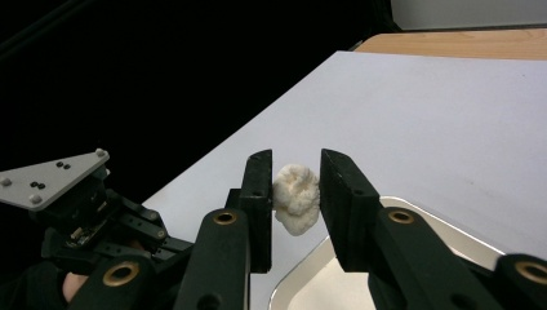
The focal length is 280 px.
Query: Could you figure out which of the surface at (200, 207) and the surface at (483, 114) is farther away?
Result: the surface at (200, 207)
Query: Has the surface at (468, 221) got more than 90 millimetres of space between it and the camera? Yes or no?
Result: yes
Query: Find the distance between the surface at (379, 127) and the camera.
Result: about 346 millimetres
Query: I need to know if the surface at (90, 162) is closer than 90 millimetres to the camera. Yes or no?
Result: no
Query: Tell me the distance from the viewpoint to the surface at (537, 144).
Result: about 233 millimetres
